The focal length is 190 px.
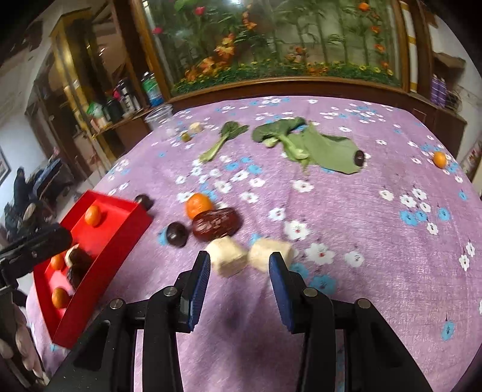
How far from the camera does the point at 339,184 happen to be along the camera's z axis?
21.0cm

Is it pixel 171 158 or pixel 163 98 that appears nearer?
pixel 171 158

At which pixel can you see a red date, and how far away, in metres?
[216,223], 0.178 metres

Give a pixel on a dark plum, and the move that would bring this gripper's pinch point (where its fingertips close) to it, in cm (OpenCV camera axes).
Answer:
(176,234), offset (-6.7, -0.9, 5.9)

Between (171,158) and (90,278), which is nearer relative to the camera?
(90,278)

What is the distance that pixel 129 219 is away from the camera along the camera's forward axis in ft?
0.670

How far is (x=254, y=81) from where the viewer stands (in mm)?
998

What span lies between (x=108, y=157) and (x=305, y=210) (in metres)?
2.323

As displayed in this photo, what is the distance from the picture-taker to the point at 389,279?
0.117m

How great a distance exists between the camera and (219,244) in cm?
15.6

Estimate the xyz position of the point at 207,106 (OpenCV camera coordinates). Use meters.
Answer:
(-0.111, -0.374, 0.600)

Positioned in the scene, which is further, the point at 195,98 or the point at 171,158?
the point at 195,98

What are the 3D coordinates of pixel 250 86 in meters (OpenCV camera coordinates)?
(0.078, -0.798, 1.031)

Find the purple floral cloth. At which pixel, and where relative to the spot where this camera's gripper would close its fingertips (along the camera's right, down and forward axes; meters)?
[361,241], offset (0.122, -0.003, 0.023)

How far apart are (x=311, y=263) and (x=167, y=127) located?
46.7cm

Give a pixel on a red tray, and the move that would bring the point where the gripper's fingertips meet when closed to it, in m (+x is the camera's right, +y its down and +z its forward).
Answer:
(127, 238), offset (-0.142, 0.002, 0.072)

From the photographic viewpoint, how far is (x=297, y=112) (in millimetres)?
404

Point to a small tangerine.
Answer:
[439,159]

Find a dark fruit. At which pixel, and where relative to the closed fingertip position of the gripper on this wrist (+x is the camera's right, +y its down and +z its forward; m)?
(359,157), offset (0.175, -0.109, 0.091)

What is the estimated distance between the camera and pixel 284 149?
11.19 inches

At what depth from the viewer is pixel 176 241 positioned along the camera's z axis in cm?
18.8

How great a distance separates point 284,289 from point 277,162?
21.5cm

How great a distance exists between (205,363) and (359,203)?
225 mm
